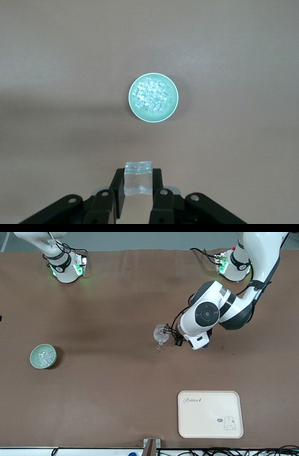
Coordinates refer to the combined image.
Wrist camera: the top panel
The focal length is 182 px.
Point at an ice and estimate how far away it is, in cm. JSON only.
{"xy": [151, 94], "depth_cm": 51.1}
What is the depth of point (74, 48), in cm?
52.5
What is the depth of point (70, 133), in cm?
57.1
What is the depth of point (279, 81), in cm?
51.9
